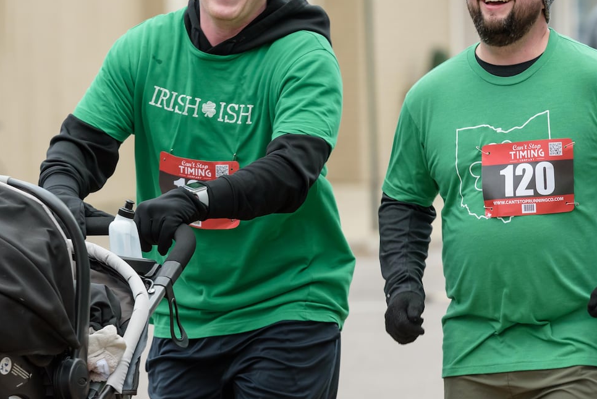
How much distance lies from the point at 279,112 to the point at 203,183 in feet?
1.33

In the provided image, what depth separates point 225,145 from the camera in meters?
8.45

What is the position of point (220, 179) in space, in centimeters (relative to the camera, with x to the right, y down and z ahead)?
(-19, -5, 774)

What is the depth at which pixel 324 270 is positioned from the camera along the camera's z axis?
8.65m

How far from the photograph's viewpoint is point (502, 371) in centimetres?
806

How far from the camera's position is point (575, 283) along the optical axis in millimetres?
8055

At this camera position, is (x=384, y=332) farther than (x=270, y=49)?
Yes

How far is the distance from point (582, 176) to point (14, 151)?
2353 centimetres

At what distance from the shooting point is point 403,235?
28.0 feet

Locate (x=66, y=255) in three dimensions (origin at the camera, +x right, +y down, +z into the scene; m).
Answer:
(-0.52, 0.13, 7.00)

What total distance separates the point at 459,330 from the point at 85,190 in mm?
1075

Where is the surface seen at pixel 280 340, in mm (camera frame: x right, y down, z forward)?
(-48, 383, 8455)

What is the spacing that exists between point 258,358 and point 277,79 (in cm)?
76

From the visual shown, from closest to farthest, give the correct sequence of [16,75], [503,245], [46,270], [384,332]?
[46,270] < [503,245] < [384,332] < [16,75]

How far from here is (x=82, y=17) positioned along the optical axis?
32.3m

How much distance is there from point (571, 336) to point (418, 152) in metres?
0.78

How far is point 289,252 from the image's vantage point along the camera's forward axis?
8540 millimetres

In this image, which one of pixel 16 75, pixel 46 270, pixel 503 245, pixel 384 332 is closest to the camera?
pixel 46 270

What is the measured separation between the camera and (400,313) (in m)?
8.17

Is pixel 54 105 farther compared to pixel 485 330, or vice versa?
pixel 54 105

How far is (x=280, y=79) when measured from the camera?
27.3 feet

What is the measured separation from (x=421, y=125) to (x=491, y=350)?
692 millimetres
